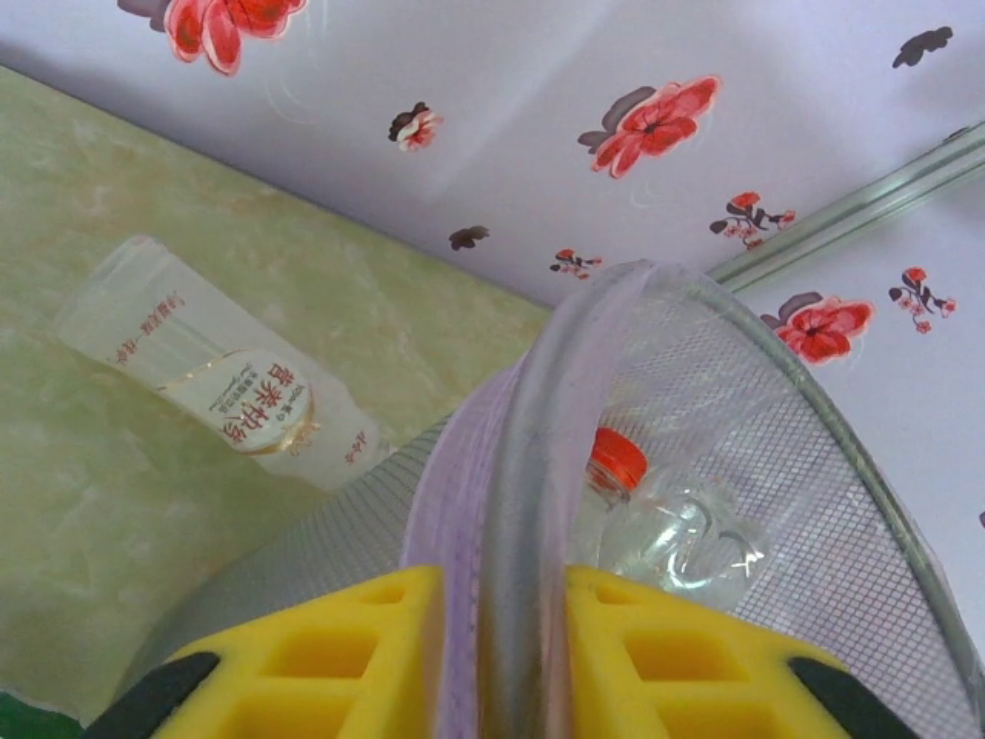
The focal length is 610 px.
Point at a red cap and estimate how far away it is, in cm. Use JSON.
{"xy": [617, 454], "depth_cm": 26.4}
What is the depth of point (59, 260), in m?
0.330
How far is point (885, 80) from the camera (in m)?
0.514
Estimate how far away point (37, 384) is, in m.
0.298
